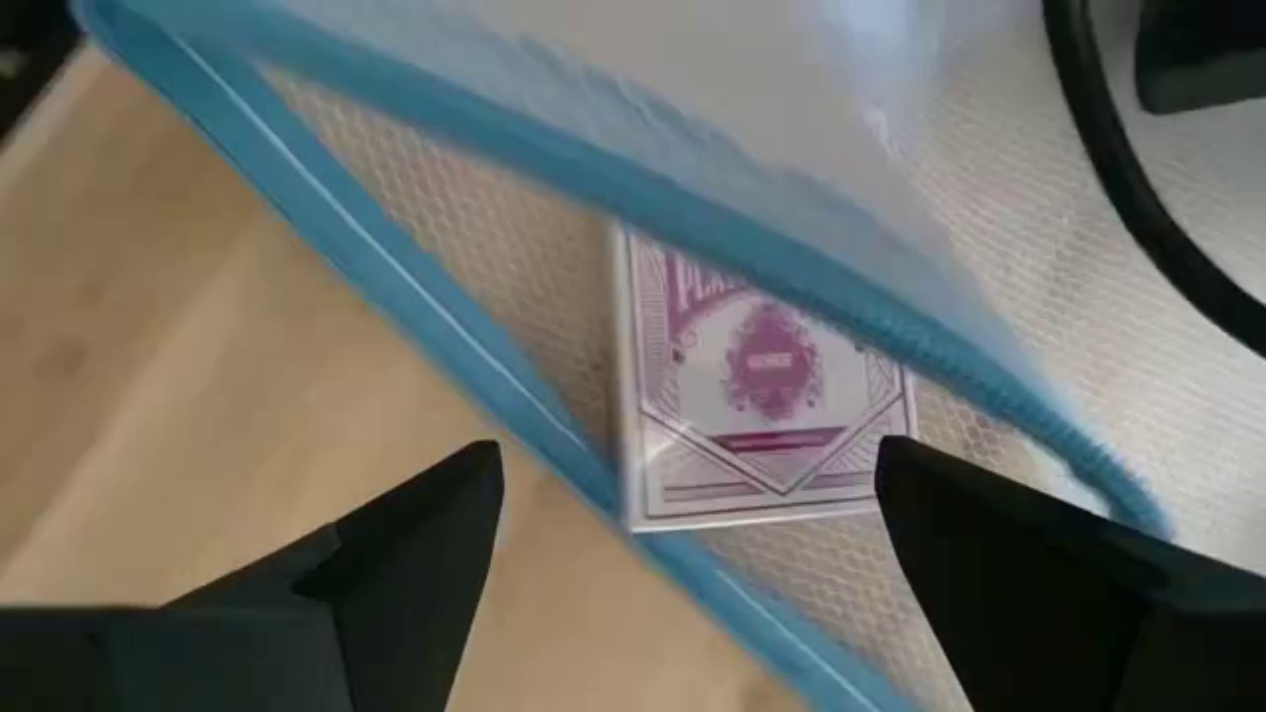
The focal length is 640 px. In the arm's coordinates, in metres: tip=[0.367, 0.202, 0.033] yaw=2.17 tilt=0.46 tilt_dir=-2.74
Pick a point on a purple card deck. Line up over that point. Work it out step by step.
Purple card deck: at (762, 386)
Where the gripper would land: (667, 456)
Error right in the picture ≈ 0.023 m
Error up in the picture ≈ 0.016 m
Picture right, in the arm's axes = (cos(yaw), sin(yaw)) = (cos(2.17), sin(2.17)) = (-0.564, 0.826)
Picture up, in the arm's axes = (-sin(yaw), cos(yaw)) = (-0.826, -0.564)
Move = error right × picture right + error up × picture up = 0.023 × (-0.564, 0.826) + 0.016 × (-0.826, -0.564) = (-0.026, 0.010) m
New position = tip + move = (0.367, 0.202) + (-0.026, 0.010) = (0.341, 0.212) m
Distance to move = √((-0.026)² + 0.010²) = 0.028 m
Lined up before moving (within 0.02 m)? 0.028 ≥ 0.02, so no
